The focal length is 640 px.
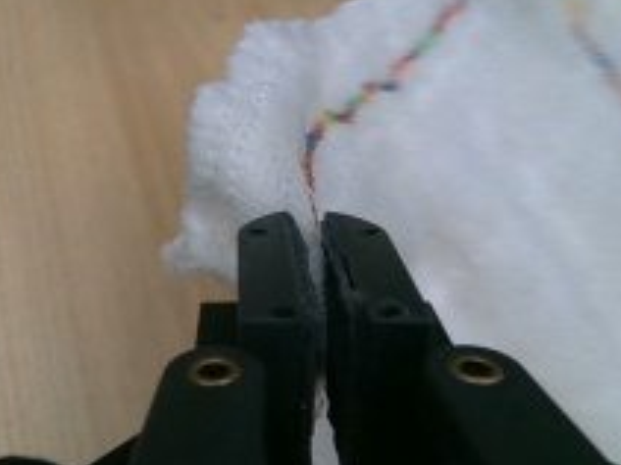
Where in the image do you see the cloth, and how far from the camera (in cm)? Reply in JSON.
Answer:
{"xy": [519, 163], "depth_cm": 21.6}

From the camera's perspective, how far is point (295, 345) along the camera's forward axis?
76 millimetres

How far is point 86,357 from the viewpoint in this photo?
15.7 cm

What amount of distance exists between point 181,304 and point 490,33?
0.158m

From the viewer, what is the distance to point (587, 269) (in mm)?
199

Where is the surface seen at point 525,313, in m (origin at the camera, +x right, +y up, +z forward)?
(0.060, -0.023, 0.185)

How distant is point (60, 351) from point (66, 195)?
4.7cm

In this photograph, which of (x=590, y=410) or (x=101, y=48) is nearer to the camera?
(x=590, y=410)

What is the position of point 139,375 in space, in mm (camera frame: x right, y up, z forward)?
(-43, -36, 157)

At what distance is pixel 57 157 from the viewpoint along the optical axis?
0.186 m

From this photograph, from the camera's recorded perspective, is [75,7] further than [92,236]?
Yes

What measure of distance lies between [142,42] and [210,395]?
180 millimetres

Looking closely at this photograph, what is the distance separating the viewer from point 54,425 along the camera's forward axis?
14.7 cm

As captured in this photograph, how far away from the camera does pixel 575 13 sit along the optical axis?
25.5 cm

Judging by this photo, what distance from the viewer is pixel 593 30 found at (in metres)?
0.254

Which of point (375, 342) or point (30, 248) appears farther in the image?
point (30, 248)

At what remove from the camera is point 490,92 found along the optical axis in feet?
0.756

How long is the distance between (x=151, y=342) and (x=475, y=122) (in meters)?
0.129
